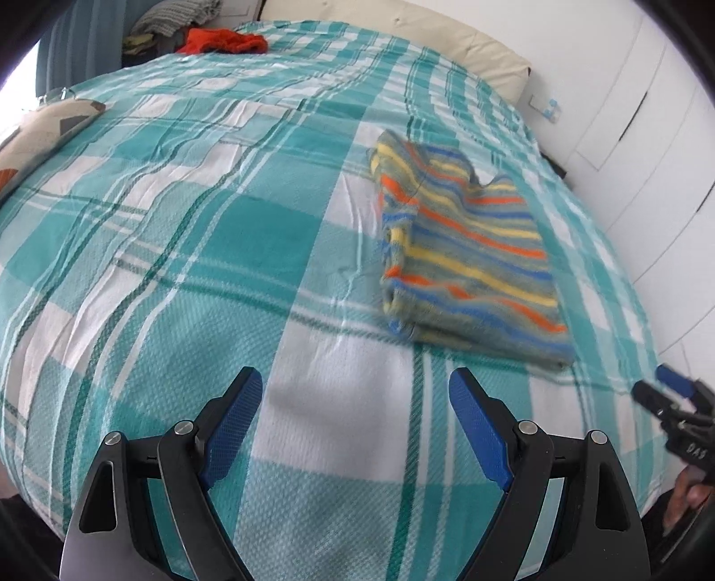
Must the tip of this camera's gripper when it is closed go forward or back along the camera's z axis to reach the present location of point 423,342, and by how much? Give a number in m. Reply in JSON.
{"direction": "forward", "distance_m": 0.029}

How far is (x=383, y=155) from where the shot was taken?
9.58 inches

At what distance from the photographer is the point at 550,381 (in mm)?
170

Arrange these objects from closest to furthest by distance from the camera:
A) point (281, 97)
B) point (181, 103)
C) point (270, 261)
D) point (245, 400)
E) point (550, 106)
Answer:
1. point (245, 400)
2. point (270, 261)
3. point (181, 103)
4. point (281, 97)
5. point (550, 106)

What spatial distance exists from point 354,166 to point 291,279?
15.9 centimetres

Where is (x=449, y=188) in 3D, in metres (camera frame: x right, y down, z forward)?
(0.097, -0.107, 0.251)

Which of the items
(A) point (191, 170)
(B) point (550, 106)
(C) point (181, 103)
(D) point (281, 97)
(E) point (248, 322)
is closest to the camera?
(E) point (248, 322)

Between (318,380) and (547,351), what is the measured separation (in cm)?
18.5

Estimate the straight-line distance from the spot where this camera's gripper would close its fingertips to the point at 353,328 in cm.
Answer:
3.0

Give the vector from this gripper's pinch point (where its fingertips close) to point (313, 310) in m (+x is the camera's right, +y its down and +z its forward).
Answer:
(-0.023, -0.026, 0.026)

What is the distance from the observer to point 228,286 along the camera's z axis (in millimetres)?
148

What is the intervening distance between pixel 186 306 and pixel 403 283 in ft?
0.417

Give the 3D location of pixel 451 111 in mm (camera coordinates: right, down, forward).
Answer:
(326, -612, 726)

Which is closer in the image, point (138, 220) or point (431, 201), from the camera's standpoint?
point (138, 220)

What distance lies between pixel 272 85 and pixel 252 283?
470 millimetres

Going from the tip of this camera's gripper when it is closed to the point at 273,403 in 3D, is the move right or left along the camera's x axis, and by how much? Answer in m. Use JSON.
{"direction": "left", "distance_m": 0.037}

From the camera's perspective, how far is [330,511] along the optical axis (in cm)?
9.6

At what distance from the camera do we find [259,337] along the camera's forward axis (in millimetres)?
137

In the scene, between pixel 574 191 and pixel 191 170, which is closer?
pixel 191 170

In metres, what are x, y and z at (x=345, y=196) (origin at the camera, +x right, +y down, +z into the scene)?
(-0.007, -0.085, 0.227)

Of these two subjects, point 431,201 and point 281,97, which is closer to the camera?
point 431,201

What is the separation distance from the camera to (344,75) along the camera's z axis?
67.8cm

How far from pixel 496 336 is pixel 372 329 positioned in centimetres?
8.7

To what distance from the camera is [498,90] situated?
3.561 ft

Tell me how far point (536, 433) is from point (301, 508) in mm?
100

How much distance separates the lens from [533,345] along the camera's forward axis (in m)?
0.182

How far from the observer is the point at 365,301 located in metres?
0.169
